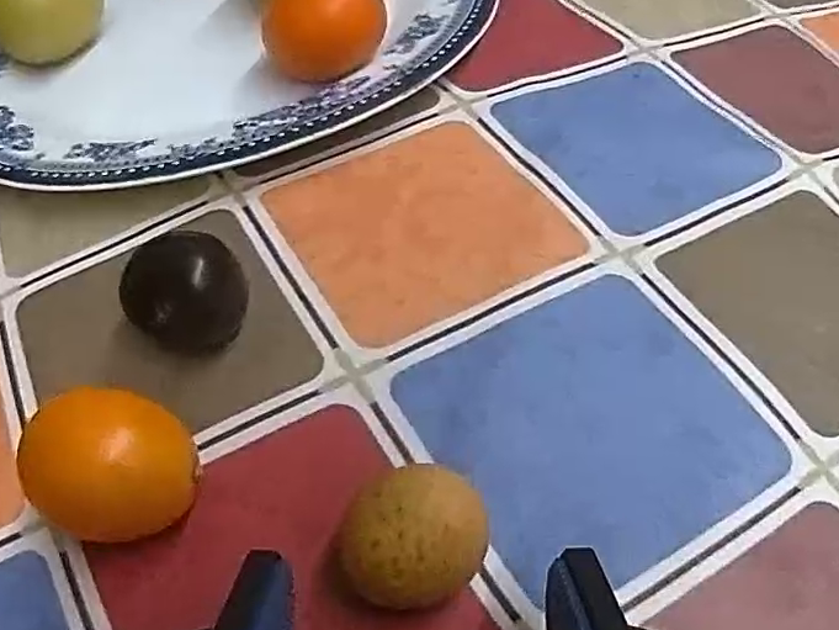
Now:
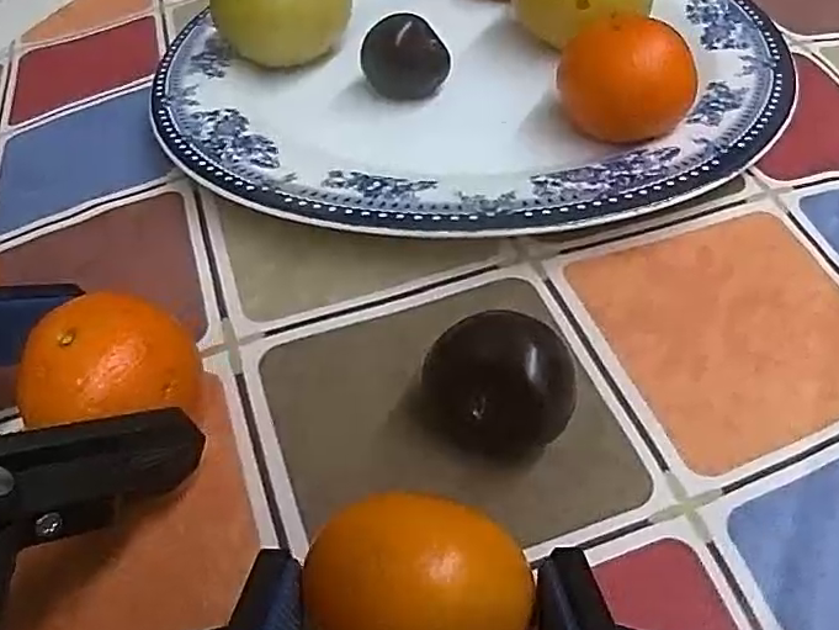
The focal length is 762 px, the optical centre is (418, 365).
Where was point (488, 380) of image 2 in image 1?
[170, 291]
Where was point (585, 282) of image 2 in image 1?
[278, 203]
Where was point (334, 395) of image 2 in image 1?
[72, 325]
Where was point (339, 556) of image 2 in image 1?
[38, 448]
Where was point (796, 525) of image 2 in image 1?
[459, 382]
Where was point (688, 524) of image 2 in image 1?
[353, 390]
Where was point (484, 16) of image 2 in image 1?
out of view
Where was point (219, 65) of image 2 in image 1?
out of view
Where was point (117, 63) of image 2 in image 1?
out of view
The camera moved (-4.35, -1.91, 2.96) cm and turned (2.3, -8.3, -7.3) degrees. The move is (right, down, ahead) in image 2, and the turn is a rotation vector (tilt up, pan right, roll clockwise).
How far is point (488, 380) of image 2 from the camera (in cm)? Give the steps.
Same point in image 1: (170, 291)
Lens distortion: too large to triangulate
Estimated depth ≈ 14.0 cm
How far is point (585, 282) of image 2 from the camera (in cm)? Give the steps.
Same point in image 1: (278, 203)
Lens distortion: small
With the camera's turn undone = (278, 203) rotated by (-2.3, 8.3, 7.3) degrees = (409, 228)
Disparity in x = 409 - 585 = -176 px
Pixels from centre = 409 - 418 = -9 px
Depth = (focal length · move right - pixels from centre · move ahead) / disparity = (762 · (-4.35) - (-9) · 2.96) / (-176) = (-3314.7 - (-26.64)) / (-176) = -3288.06 / (-176) = 18.7 cm
